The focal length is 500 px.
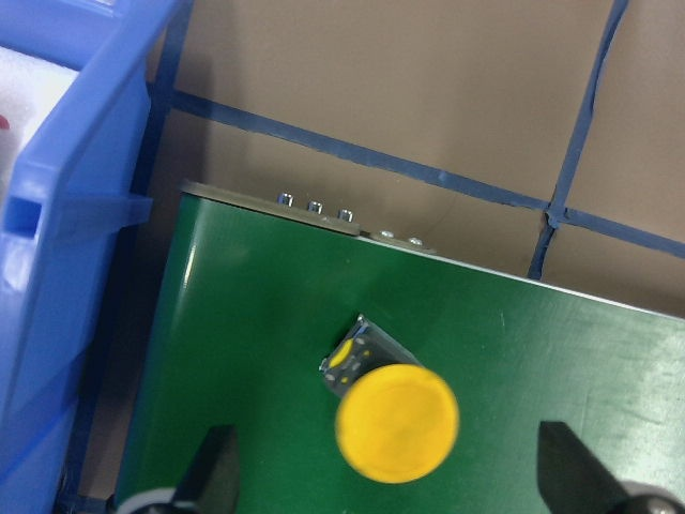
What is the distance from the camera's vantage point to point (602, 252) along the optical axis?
0.327 metres

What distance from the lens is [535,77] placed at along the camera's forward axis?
0.304m

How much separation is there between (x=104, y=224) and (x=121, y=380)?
0.118 m

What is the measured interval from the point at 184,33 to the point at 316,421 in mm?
213

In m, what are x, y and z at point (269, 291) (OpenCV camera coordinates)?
(-0.034, 0.015, 0.220)

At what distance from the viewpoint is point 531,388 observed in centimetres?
25.0

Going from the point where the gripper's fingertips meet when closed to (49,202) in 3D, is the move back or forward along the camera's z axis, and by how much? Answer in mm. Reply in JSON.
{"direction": "back", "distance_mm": 20}

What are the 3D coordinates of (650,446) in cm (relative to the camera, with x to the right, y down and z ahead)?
(16.4, 10.1, 26.6)

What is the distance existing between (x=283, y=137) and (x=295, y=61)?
43 millimetres

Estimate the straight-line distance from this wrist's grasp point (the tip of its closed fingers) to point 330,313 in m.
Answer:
0.077

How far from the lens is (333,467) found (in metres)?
0.237

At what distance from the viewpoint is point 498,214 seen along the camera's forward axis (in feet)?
1.022

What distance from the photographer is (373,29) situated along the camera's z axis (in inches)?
11.18

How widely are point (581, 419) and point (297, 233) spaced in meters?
0.176

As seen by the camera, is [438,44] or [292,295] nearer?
[292,295]

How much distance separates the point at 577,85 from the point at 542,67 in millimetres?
26

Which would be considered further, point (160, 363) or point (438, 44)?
point (438, 44)

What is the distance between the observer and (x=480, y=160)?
305 millimetres

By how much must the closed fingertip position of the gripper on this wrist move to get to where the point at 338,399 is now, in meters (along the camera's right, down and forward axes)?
(-0.016, 0.009, 0.073)

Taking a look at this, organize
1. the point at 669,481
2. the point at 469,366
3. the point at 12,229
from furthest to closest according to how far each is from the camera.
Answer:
the point at 669,481
the point at 469,366
the point at 12,229

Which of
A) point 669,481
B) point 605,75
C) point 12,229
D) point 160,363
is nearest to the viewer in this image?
point 12,229

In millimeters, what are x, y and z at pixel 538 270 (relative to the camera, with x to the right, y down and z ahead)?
(125, 7, 321)

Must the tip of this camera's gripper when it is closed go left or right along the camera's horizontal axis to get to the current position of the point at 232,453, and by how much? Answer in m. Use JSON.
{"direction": "left", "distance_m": 0.044}

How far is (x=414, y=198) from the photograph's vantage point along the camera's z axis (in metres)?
0.301

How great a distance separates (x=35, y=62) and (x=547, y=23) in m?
0.281

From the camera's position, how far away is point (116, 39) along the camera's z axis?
183 millimetres

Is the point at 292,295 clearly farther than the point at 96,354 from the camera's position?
No
